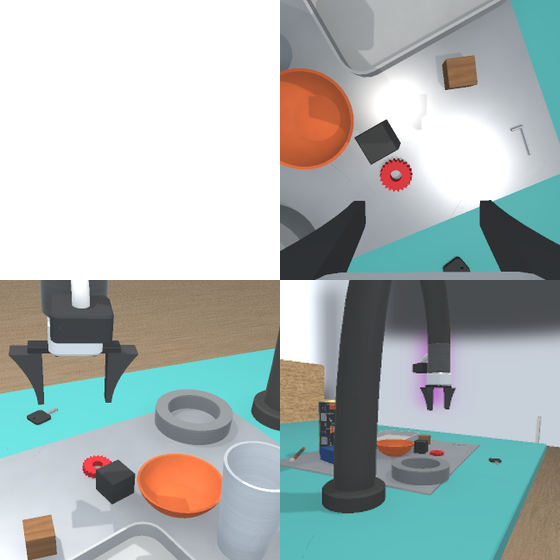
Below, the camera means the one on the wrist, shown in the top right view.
Q1. Estimate how far from the lens the bowl is.
(a) 11.3 cm
(b) 6.2 cm
(c) 20.5 cm
A1. (c)

Q2. In gripper terms, how much left/right and up/down until the tool tip points at the tray?
(a) left by 2.4 cm, down by 16.8 cm
(b) right by 2.4 cm, down by 16.8 cm
(c) left by 2.4 cm, up by 16.8 cm
(d) right by 2.4 cm, up by 16.8 cm
A2. (c)

Q3. What's the depth of the hex key at pixel (524, 138) in this frame?
(a) 4.8 cm
(b) 10.1 cm
(c) 2.3 cm
(d) 21.4 cm
A3. (d)

Q4. I'm teleoperating. How do I nudge the gripper in its own frame to get to the key at pixel (456, 266)?
(a) right by 4.4 cm, down by 13.7 cm, forward by 11.7 cm
(b) left by 4.4 cm, down by 13.7 cm, forward by 11.7 cm
(c) right by 4.4 cm, up by 13.7 cm, forward by 11.7 cm
(d) left by 4.4 cm, up by 13.7 cm, forward by 11.7 cm
A4. (a)

Q5. How far to go forward till I'm level with the block at pixel (378, 141)?
(a) 5.6 cm
(b) 8.1 cm
A5. (b)

Q6. Measure the sideways offset of the cube at pixel (459, 72) from the jaws.
(a) left by 3.7 cm
(b) right by 3.7 cm
A6. (b)

